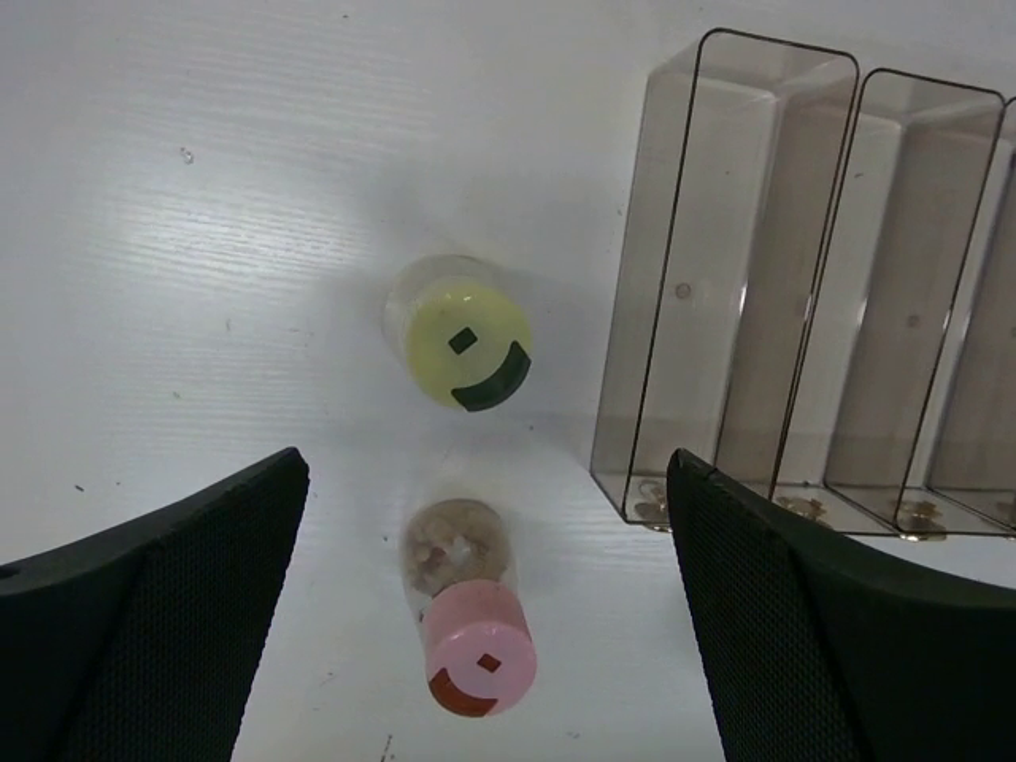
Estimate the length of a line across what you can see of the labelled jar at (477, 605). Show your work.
Actual size ≈ 4.7 cm
Opposite edges: (416, 620), (516, 596)
Size in the image = √((516 − 416)² + (620 − 596)²) = 103 px
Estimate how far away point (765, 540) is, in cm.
9.0
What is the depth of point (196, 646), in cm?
9.7
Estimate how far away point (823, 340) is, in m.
0.372
